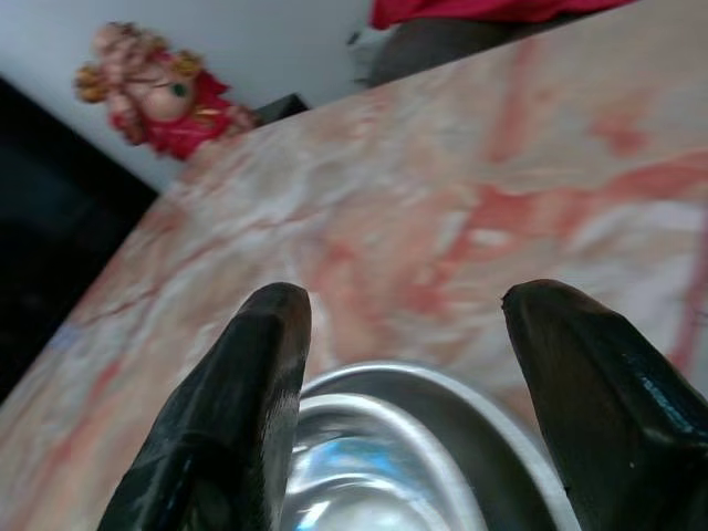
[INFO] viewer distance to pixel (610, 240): 206 mm
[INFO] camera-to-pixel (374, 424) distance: 173 mm
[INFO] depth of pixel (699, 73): 223 mm
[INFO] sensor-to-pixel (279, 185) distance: 480 mm
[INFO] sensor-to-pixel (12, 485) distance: 509 mm
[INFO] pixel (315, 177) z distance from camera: 431 mm
